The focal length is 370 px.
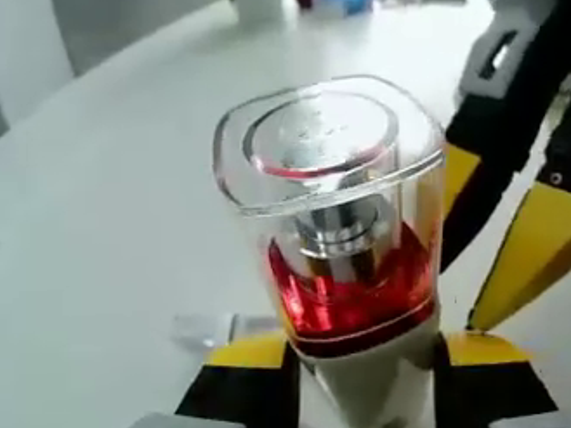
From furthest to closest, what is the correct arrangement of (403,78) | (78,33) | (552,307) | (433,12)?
1. (78,33)
2. (433,12)
3. (403,78)
4. (552,307)

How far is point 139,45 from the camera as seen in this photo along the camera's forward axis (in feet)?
3.489

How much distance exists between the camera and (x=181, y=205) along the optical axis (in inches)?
13.41

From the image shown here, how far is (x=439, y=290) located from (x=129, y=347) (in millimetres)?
213

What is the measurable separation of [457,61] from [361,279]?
0.508 m

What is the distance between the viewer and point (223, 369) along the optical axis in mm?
92

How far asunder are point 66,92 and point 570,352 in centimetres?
111.3

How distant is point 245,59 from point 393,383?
2.114ft

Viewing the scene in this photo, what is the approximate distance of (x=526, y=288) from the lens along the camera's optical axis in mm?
85

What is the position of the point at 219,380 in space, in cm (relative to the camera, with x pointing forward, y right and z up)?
(8.6, -1.8, -4.2)

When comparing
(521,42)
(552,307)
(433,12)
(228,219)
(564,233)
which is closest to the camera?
(564,233)

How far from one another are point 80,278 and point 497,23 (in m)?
0.354

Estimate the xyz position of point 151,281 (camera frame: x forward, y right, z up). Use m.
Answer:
(0.275, -0.107, -0.054)

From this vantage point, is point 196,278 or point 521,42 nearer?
point 521,42

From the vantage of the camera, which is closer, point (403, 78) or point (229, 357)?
point (229, 357)

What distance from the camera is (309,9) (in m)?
0.893

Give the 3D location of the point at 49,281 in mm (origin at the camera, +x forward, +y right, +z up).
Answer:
(301, -232, -70)

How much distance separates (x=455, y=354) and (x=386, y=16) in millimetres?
804

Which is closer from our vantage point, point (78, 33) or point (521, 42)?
point (521, 42)

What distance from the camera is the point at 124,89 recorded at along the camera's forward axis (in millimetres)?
695

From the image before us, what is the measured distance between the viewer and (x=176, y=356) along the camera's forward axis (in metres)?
0.222

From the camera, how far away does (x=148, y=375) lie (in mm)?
214

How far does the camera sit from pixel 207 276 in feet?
0.880
